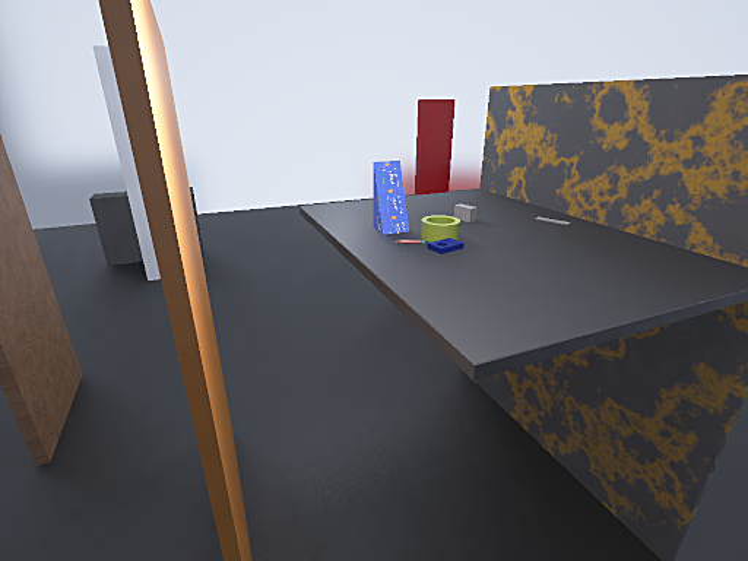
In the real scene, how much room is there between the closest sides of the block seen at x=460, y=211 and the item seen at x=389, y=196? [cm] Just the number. 19.4
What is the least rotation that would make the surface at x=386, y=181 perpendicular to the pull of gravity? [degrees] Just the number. 68
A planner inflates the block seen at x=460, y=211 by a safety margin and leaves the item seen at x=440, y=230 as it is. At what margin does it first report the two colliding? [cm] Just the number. 13.8
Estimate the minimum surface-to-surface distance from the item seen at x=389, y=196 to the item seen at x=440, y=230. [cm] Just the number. 4.5
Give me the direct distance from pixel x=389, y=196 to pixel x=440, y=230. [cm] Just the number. 19.0
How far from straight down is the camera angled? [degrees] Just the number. 67
